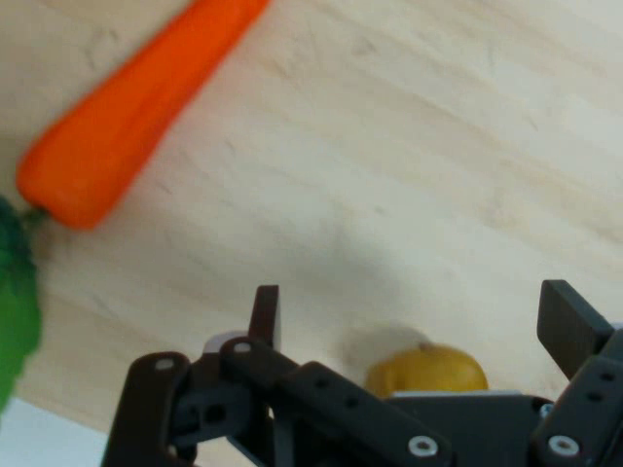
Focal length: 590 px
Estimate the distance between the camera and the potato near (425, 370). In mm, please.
241 mm.
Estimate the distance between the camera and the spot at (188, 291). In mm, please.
273 mm.
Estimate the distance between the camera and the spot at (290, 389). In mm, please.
113 mm.
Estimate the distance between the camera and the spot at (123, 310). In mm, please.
265 mm.
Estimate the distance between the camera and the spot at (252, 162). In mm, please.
290 mm.
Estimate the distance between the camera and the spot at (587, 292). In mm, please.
319 mm.
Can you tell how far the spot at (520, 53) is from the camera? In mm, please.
335 mm.
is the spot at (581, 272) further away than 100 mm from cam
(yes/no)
Yes.
